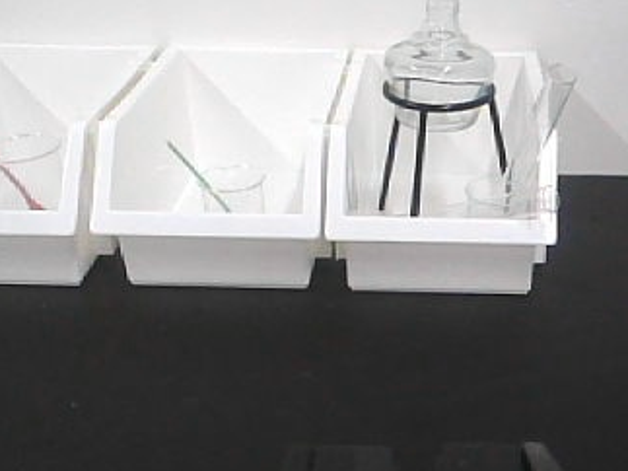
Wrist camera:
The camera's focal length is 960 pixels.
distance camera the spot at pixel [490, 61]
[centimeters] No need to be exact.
The distance from the camera to the spot at pixel [490, 61] is 67 centimeters.
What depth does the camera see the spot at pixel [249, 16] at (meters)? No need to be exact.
From the lens, the spot at pixel [249, 16] is about 0.82 meters away.
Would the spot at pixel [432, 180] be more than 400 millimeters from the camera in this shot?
Yes.
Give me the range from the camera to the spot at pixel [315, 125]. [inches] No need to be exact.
The spot at pixel [315, 125] appears at a camera distance of 26 inches.
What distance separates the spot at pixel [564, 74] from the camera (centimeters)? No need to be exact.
Relative to the camera, the spot at pixel [564, 74] sits at a depth of 62 centimeters.
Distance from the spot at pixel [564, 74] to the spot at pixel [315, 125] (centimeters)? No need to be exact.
The spot at pixel [564, 74] lies at a distance from the spot at pixel [315, 125] of about 17 centimeters.
